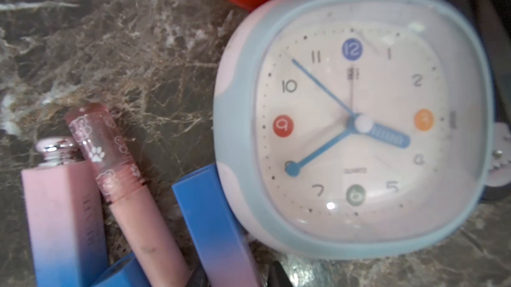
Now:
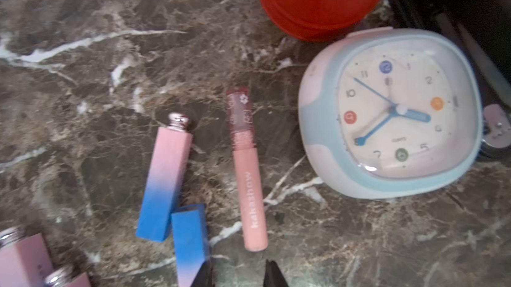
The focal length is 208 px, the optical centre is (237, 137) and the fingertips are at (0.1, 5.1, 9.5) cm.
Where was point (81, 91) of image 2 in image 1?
out of view
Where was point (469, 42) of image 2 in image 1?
[489, 25]
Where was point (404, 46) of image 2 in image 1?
[386, 16]
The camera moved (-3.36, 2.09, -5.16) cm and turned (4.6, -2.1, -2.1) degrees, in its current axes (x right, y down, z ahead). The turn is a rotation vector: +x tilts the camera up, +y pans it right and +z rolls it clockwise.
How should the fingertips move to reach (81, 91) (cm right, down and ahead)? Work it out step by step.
Same point in image 1: out of view, so can't triangulate
Estimated depth: about 16.2 cm
Right of the camera: about -12.2 cm
Down from the camera: about -3.3 cm
Offset = (right, down, depth) - fingertips = (-12.2, -3.3, 16.2) - (0.1, 5.1, 9.5) = (-12.3, -8.4, 6.7) cm
Is that point where the fingertips would close? no
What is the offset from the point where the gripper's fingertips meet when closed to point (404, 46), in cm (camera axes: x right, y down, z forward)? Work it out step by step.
Same point in image 1: (386, 16)
Lens distortion: small
Without the rotation = (386, 16) rotated by (-4.6, 2.1, 2.1) degrees = (395, 40)
Disparity in x = 395 - 404 = -9 px, too small to triangulate
Estimated depth: about 12.5 cm
Right of the camera: about 10.1 cm
Down from the camera: about -5.1 cm
Offset = (right, down, depth) - fingertips = (10.1, -5.1, 12.5) - (0.1, 5.1, 9.5) = (10.0, -10.2, 3.0) cm
Is that point where the fingertips would close? no
